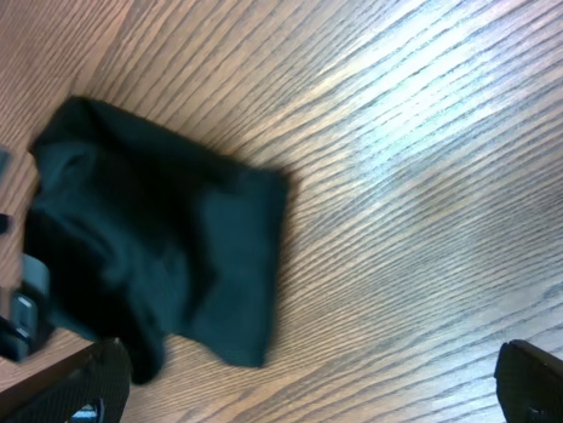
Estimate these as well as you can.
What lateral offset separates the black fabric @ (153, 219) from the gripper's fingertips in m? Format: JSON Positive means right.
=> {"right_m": -0.114}
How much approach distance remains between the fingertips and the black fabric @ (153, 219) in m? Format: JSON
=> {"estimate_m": 0.180}
